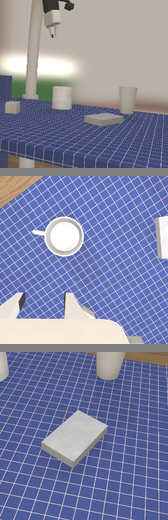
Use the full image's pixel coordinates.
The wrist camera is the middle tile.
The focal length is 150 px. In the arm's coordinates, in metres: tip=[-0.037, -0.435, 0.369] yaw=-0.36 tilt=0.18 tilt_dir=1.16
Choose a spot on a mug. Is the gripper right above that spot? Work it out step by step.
Mug: at (63, 236)
Where the gripper would land: (61, 254)
Offset right in the image ≈ 0.006 m
Offset up in the image ≈ 0.052 m
Image right, in the arm's axes = (cos(yaw), sin(yaw)) = (cos(-0.36), sin(-0.36)) = (0.936, -0.352)
Image up, in the arm's axes = (-sin(yaw), cos(yaw)) = (0.352, 0.936)
Move = offset right · image right + offset up · image up = 0.006 · (0.936, -0.352) + 0.052 · (0.352, 0.936) = (0.024, 0.047) m
New position = tip + move = (-0.037, -0.435) + (0.024, 0.047) = (-0.013, -0.388) m
Distance to move = √(0.024² + 0.047²) = 0.053 m
Lined up (within 0.02 m)? 0.053 ≥ 0.02, so no
